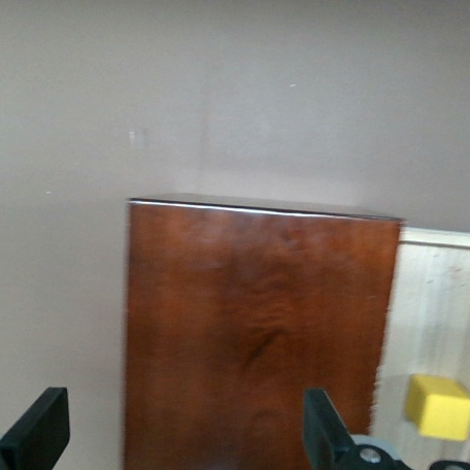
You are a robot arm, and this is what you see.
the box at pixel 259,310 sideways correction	Right by 5.7 cm.
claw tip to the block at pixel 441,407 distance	37.9 cm.
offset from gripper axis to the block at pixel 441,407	Right by 25.7 cm; down by 12.6 cm.
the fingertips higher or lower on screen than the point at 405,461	Higher.
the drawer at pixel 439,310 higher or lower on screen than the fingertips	Higher.
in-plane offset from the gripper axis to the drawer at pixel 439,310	Right by 28.6 cm; down by 3.6 cm.
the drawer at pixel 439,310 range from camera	47.8 cm.
